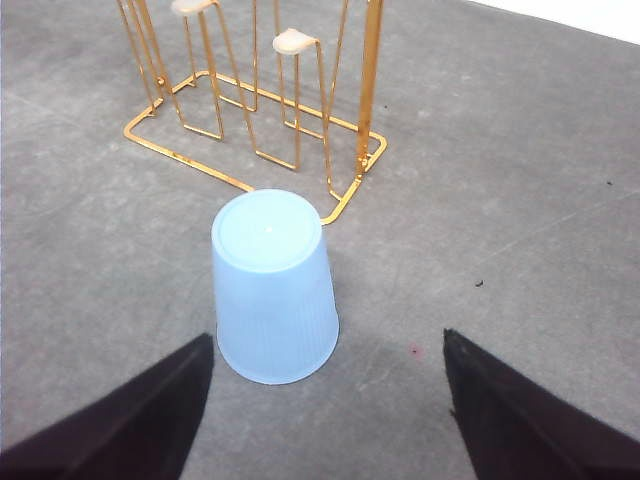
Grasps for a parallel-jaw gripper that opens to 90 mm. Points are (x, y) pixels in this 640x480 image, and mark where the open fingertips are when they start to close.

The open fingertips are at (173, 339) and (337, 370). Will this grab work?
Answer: No

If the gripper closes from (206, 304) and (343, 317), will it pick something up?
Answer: No

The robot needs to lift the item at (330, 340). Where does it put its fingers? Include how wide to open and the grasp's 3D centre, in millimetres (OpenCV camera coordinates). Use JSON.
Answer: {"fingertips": [[194, 284], [345, 268]], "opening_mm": 84, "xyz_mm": [-32, 21, 252]}

